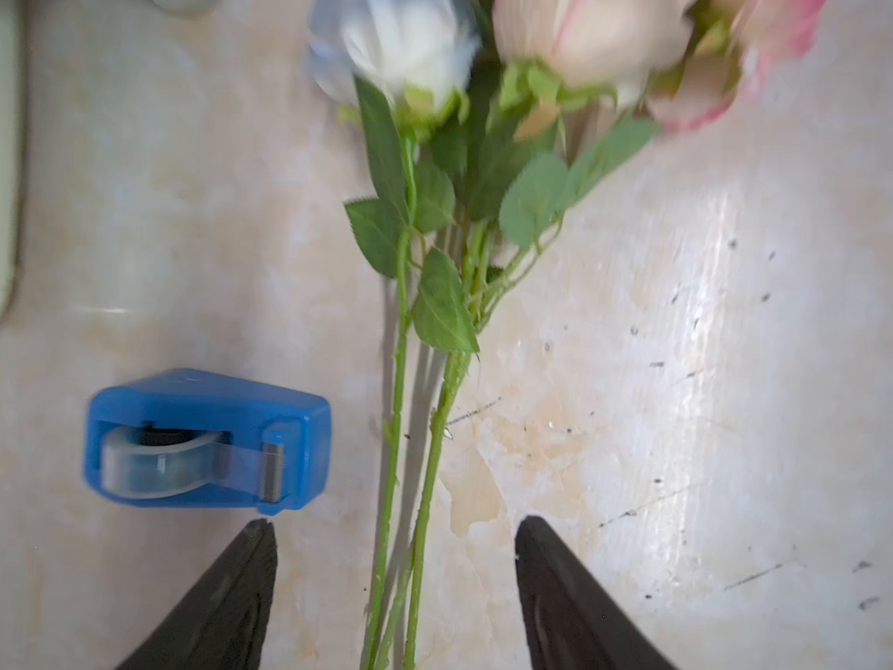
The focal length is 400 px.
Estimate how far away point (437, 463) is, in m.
0.200
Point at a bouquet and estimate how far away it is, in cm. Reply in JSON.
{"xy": [504, 90], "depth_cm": 15.7}
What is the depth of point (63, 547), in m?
0.259
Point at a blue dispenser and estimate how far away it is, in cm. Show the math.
Location: (194, 439)
Edges: (86, 432), (329, 448)
Size in the image = sqrt((329 - 86)**2 + (448 - 432)**2) = 244 px
True size ~ 12.1 cm
Distance = focal length * true size / size in the image = 400 * 12.1 / 244 = 19.8 cm
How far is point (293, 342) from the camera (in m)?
0.227
